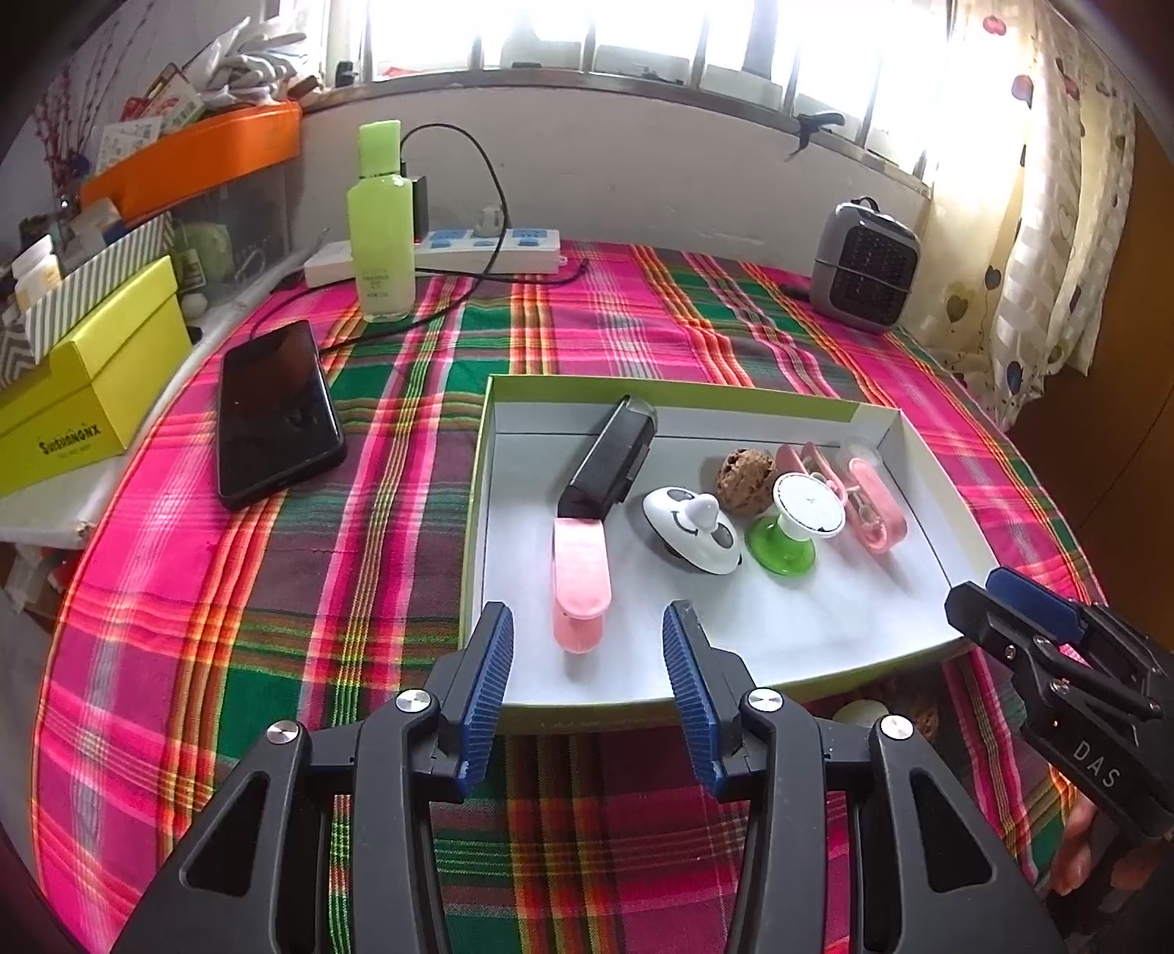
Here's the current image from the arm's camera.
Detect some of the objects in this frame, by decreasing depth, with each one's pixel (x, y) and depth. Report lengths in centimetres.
- white power strip: [523, 251]; 36.0 cm
- gray portable heater: [864, 268]; 35.2 cm
- green bottle: [380, 215]; 24.1 cm
- black smartphone: [279, 427]; 19.9 cm
- pink plastic clip: [874, 516]; 18.8 cm
- shallow cardboard box: [858, 617]; 16.9 cm
- white spinning top: [694, 526]; 16.6 cm
- pink plastic clip: [582, 590]; 14.0 cm

